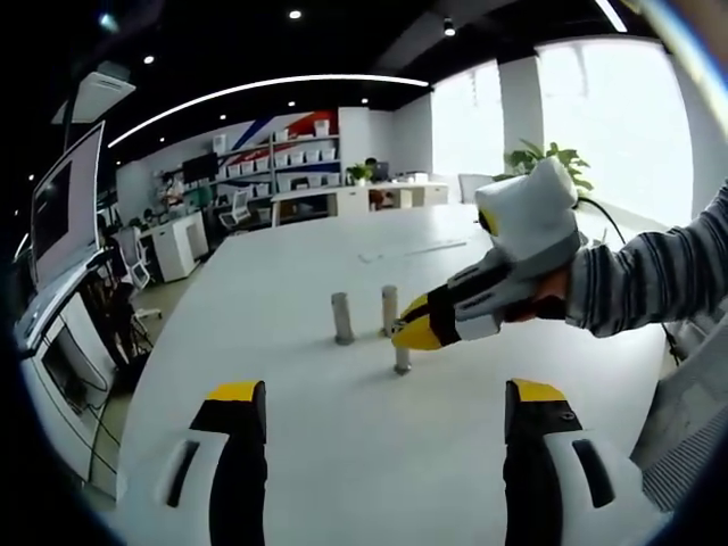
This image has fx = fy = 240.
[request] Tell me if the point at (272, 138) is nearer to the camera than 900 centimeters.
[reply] yes
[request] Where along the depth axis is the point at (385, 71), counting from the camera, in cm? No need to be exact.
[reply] Depth: 311 centimeters.
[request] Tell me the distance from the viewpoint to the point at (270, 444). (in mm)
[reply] Roughly 160 millimeters from the viewpoint.
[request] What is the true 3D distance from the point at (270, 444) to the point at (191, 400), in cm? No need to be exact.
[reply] My estimate is 12 centimeters.
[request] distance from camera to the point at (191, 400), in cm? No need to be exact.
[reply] Maybe 19 centimeters.
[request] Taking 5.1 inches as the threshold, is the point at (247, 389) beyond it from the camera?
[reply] no
